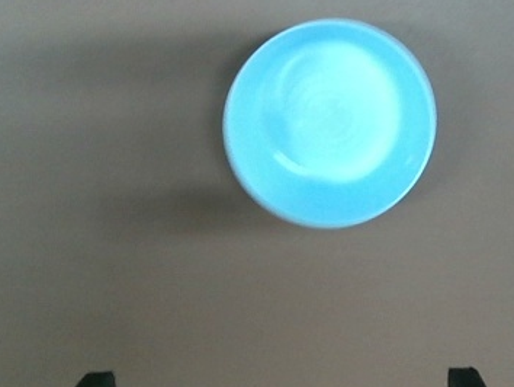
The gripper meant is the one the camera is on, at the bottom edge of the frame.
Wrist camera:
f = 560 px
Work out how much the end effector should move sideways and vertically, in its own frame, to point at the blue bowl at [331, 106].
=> 2.0 cm to the right / 7.9 cm up
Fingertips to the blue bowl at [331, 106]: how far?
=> 21.7 cm
